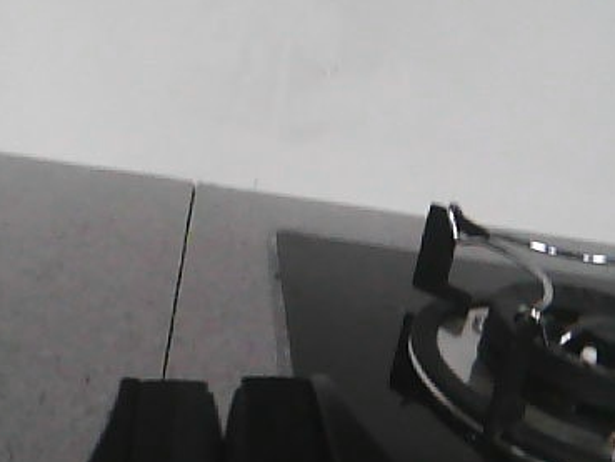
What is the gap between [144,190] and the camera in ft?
2.02

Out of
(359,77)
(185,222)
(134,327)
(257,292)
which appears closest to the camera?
(134,327)

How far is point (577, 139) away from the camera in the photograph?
0.68 meters

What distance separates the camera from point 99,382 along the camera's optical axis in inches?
14.12

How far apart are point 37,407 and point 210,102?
0.36m

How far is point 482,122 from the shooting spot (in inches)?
26.32

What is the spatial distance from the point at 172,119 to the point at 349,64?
0.475 ft

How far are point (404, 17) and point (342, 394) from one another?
34.8cm

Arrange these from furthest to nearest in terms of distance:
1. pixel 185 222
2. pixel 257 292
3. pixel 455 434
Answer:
pixel 185 222 → pixel 257 292 → pixel 455 434

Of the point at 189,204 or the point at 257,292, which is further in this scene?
the point at 189,204

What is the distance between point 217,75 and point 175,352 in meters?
0.30

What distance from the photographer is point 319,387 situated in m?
0.11

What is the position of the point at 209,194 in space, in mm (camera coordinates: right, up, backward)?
(-77, 29, -638)

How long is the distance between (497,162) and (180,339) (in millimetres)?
363

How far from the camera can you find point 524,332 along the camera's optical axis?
382mm

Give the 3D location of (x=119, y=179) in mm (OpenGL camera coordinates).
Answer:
(-147, 40, -630)

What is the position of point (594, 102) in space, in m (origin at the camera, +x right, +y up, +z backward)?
(0.222, 0.101, -0.670)

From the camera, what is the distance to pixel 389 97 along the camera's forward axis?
655mm

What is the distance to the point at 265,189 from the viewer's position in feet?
2.21

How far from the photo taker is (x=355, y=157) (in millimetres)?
670

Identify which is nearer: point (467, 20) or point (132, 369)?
point (132, 369)

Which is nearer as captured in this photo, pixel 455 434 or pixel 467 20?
pixel 455 434
